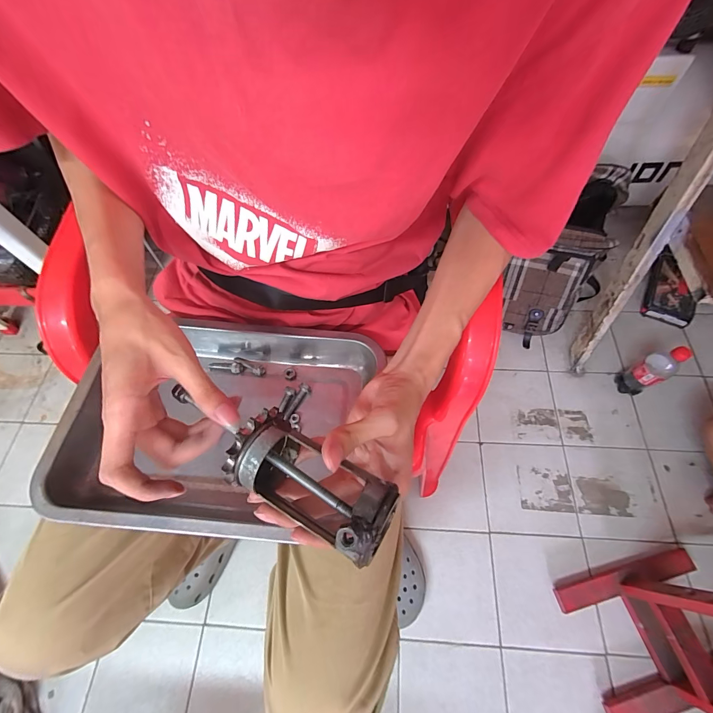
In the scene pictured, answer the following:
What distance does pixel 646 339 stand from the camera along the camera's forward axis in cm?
108.0

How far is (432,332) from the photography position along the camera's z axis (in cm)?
30.6

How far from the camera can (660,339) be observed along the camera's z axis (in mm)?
1067

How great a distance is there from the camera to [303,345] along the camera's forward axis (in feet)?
1.41

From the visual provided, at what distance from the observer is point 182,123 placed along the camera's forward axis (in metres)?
0.24

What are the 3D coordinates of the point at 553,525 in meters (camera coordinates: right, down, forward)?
(0.464, 0.397, 0.819)

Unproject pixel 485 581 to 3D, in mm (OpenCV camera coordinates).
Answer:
(289, 501, 778)

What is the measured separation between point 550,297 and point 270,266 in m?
0.85

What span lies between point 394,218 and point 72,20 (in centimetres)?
22.9

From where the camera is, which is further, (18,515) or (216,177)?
(18,515)

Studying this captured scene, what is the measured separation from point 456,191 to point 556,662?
92.7 cm

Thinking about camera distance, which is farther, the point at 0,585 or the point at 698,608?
the point at 0,585

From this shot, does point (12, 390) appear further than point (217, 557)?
Yes

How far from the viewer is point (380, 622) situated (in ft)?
1.05

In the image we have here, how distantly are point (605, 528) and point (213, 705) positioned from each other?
930 millimetres

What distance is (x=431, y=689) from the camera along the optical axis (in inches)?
27.86

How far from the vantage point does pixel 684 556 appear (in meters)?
0.79

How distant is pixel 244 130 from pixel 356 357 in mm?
245

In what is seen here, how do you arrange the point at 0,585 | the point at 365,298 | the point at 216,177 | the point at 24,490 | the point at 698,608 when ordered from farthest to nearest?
1. the point at 24,490
2. the point at 0,585
3. the point at 698,608
4. the point at 365,298
5. the point at 216,177

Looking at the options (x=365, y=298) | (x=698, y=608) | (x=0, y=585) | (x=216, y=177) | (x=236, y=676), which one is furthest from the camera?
(x=0, y=585)

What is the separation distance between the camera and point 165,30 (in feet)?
0.59

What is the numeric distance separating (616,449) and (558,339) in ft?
1.08

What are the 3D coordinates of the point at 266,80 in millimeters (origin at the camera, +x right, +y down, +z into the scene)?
(-52, -158, 199)
